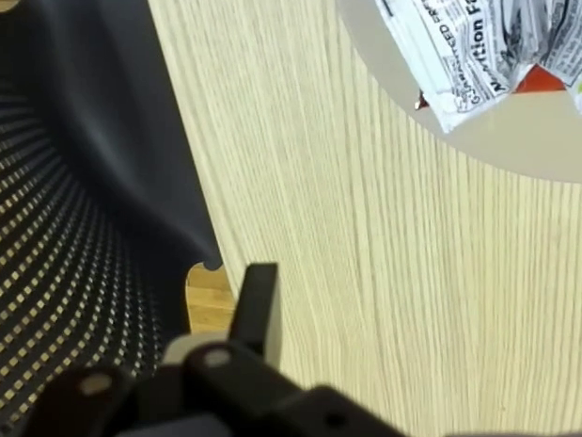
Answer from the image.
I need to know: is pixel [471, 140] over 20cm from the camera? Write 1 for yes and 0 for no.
1
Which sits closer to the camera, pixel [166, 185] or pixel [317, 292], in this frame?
pixel [317, 292]
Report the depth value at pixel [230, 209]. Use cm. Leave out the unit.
44
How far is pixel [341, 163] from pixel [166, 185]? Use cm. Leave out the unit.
46
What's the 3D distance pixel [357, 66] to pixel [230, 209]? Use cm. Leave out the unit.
13
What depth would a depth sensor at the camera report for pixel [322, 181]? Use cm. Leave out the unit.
41
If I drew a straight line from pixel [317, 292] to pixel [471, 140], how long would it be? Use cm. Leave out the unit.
21
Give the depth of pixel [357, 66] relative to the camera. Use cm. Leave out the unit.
36
